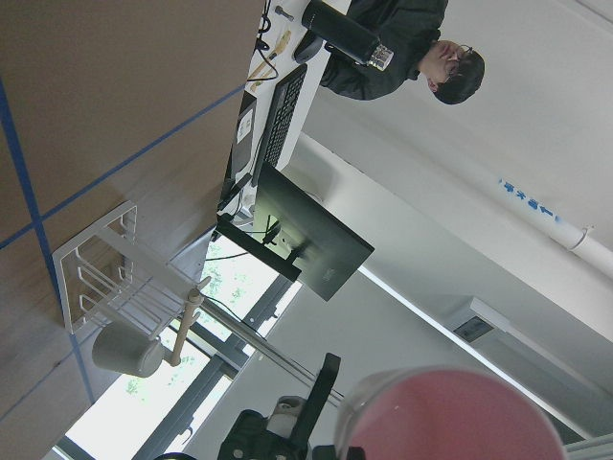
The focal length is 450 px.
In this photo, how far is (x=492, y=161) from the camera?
267.9 centimetres

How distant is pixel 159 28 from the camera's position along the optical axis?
47.5cm

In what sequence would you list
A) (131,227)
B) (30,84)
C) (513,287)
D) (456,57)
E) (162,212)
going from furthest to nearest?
(513,287)
(456,57)
(162,212)
(131,227)
(30,84)

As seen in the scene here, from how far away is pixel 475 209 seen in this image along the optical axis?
243.0cm

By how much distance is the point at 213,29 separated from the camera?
0.563 metres

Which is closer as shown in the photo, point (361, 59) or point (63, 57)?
point (63, 57)

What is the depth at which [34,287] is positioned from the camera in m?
0.564

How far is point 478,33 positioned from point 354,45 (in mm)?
1625

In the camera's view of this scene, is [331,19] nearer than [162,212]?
No

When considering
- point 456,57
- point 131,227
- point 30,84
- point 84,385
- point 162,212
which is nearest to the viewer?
point 30,84

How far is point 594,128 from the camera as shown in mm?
2319

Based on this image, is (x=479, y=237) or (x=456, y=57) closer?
(x=456, y=57)

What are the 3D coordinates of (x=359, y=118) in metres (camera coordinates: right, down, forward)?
(0.302, -0.656, 2.557)

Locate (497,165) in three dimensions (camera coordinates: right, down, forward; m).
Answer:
(1.150, -0.406, 2.687)

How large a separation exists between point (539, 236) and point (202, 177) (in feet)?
7.172

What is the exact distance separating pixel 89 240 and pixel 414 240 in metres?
2.071

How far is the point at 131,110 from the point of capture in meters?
0.521

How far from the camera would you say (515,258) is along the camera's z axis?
233.1 cm

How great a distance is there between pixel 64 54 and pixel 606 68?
247.3 centimetres

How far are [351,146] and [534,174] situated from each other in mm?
1118

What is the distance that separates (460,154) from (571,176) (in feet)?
2.215

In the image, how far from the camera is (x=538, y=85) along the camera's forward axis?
7.625 ft

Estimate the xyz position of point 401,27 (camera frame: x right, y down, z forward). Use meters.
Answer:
(0.342, -0.740, 1.604)
